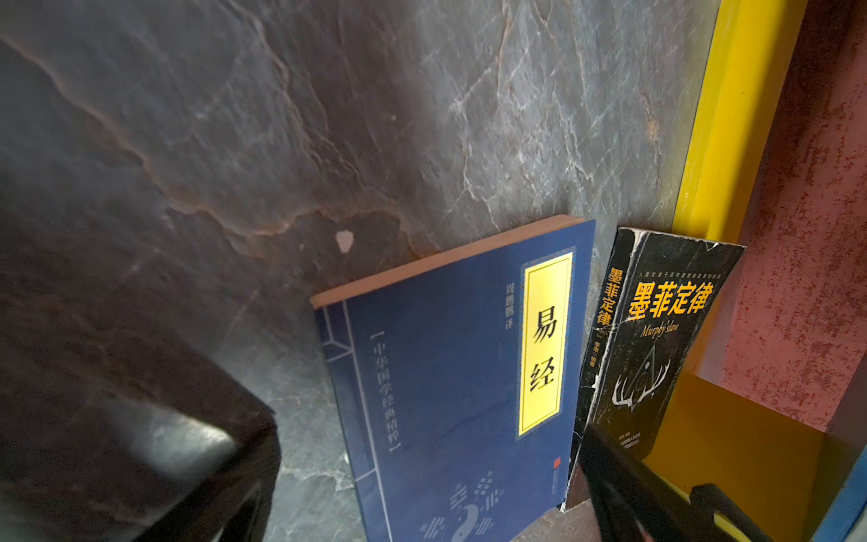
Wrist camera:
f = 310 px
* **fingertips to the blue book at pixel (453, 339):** 3.7 centimeters.
